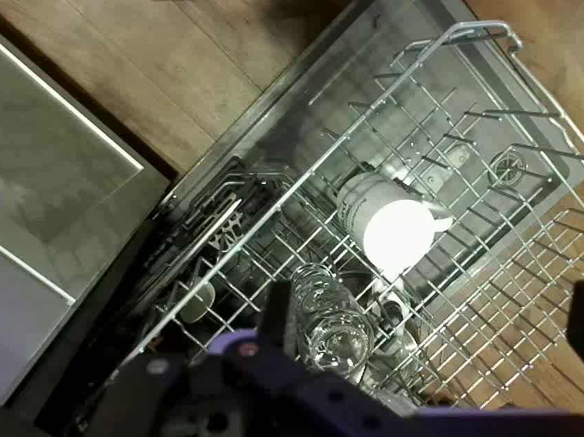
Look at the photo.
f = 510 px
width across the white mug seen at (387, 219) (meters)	0.075
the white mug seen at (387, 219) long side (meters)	0.124
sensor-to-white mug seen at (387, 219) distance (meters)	0.517
